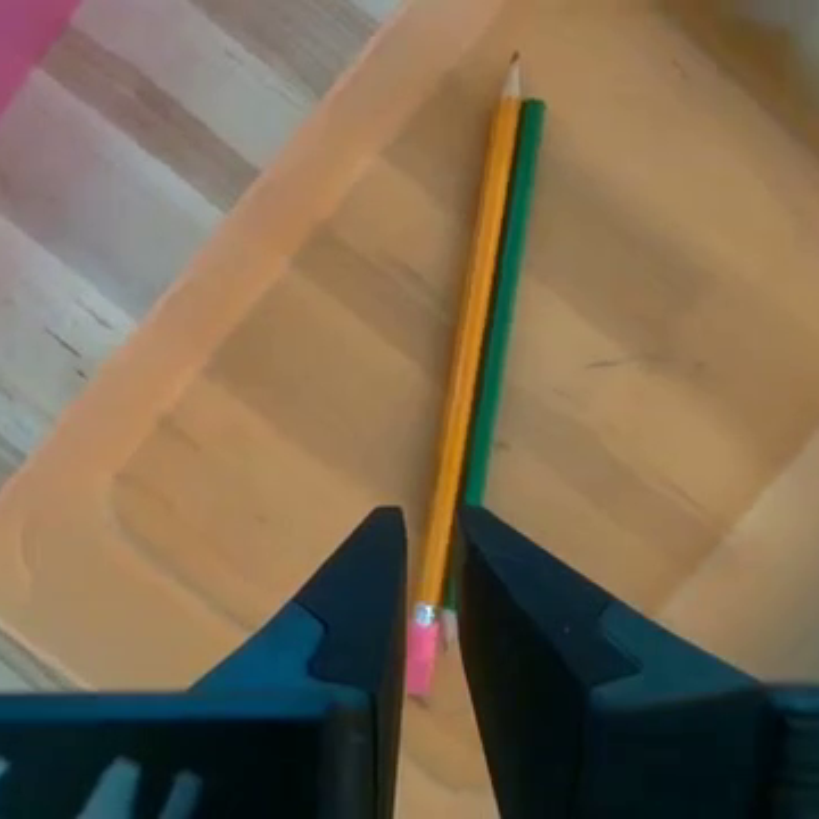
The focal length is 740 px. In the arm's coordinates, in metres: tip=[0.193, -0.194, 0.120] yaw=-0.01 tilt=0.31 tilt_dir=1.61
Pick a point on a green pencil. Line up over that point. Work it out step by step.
Green pencil: pixel (531, 110)
Spot straight below the gripper: (405, 449)
Gap right in the image ≈ 0.038 m
Gap up in the image ≈ 0.105 m
Image right, in the arm's axes = (cos(yaw), sin(yaw)) = (cos(-0.01), sin(-0.01)) = (1.000, -0.010)
Image up, in the arm's axes = (-sin(yaw), cos(yaw)) = (0.010, 1.000)
Move = gap right × image right + gap up × image up = 0.038 × (1.000, -0.010) + 0.105 × (0.010, 1.000) = (0.039, 0.105) m
New position = tip + move = (0.193, -0.194) + (0.039, 0.105) = (0.232, -0.089) m
Length of the move = √(0.039² + 0.105²) = 0.112 m
Lined up already (within 0.02 m)? 0.112 ≥ 0.02, so no
